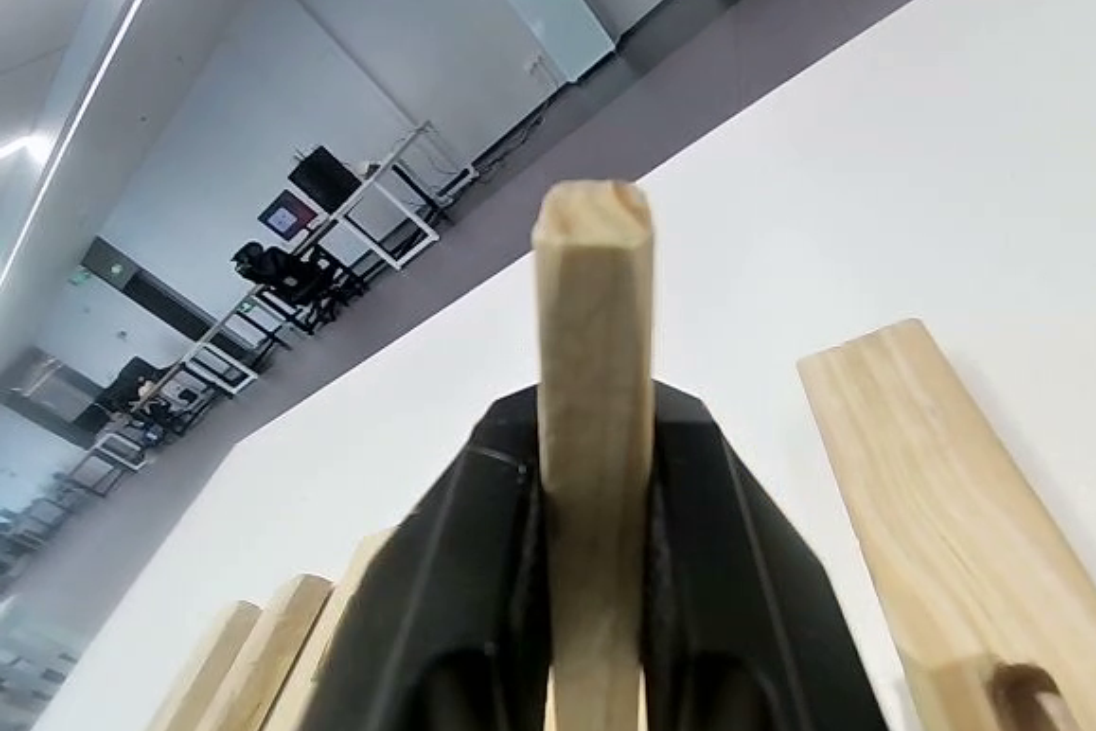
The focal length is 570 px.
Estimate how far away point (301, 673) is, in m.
0.27
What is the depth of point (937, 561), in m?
0.12
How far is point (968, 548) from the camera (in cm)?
11.5
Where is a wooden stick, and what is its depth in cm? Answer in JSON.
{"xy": [595, 224], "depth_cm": 6.0}
